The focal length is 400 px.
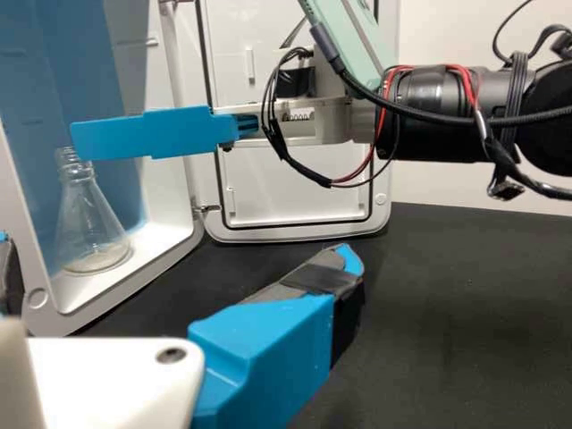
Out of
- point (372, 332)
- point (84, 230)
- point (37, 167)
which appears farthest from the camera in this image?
point (37, 167)

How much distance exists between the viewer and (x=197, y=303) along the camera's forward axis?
0.437 metres

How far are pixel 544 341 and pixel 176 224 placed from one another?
1.444 feet

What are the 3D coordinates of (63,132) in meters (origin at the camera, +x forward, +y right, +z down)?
(0.574, -0.313, -0.118)

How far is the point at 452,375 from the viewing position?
322 millimetres

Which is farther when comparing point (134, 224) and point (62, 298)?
point (134, 224)

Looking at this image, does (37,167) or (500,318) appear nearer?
(500,318)

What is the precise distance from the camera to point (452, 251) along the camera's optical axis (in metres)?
0.515

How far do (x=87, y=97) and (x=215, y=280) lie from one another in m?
0.304

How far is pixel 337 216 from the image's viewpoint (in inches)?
21.97

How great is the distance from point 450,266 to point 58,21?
22.77 inches

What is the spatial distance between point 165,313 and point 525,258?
424 mm

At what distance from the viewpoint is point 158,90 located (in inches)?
19.51

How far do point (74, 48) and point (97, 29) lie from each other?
1.96 inches

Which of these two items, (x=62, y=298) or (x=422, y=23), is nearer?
(x=62, y=298)

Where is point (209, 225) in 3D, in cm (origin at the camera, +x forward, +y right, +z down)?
(55.7, -10.4, 1.4)

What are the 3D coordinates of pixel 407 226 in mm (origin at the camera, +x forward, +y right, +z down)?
(595, 183, 16)

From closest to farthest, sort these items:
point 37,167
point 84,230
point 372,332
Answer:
point 372,332
point 84,230
point 37,167

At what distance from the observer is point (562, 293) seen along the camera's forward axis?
1.370 ft

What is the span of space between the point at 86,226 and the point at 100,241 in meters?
0.023

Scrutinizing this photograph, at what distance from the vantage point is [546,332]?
0.364m

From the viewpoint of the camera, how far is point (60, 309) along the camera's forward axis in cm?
38.2

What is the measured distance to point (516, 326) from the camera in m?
0.374
